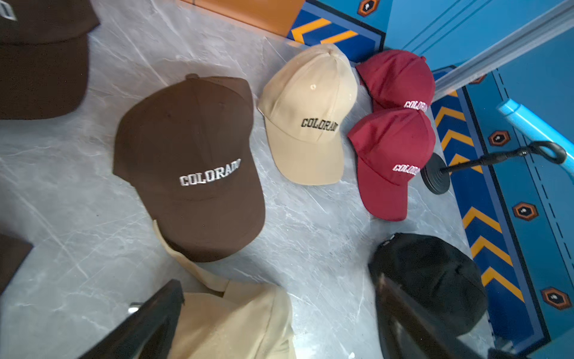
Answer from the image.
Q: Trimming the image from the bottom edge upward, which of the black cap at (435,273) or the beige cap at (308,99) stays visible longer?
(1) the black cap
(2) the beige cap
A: 2
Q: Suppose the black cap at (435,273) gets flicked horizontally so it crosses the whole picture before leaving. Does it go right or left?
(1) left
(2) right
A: 1
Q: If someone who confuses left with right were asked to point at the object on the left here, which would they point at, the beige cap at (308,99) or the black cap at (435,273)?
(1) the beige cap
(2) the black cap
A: 2
